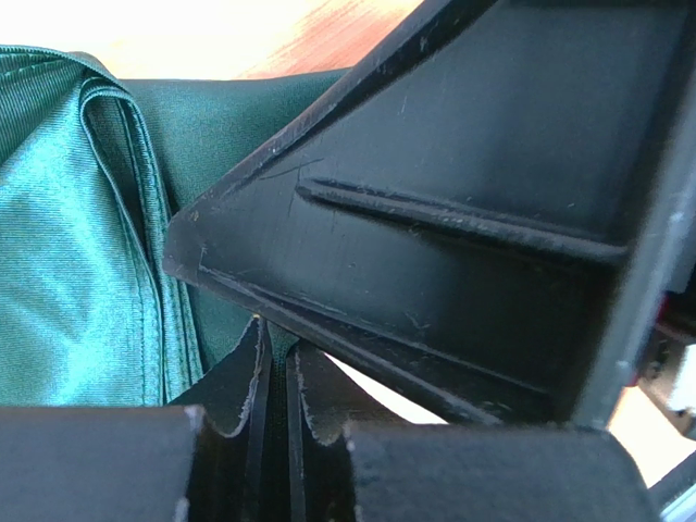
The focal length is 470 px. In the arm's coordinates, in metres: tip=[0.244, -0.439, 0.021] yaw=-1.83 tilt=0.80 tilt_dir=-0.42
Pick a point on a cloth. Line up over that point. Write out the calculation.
Cloth: pixel (35, 160)
Where the gripper would land: (277, 320)
Error right in the image: about -0.072 m
Error up in the image: about 0.050 m
Image right, in the arm's axes = (cos(yaw), sin(yaw)) = (cos(-1.83), sin(-1.83)) = (-0.256, -0.967)
Image up, in the arm's axes = (-sin(yaw), cos(yaw)) = (0.967, -0.256)
Move = error right * image right + error up * image up = -0.072 * (-0.256, -0.967) + 0.050 * (0.967, -0.256) = (0.067, 0.057) m
New position = tip + move = (0.244, -0.439) + (0.067, 0.057) = (0.311, -0.382) m
Length of the move = sqrt(0.067^2 + 0.057^2) = 0.088 m
Lined up already (within 0.02 m)? 0.088 >= 0.02, so no
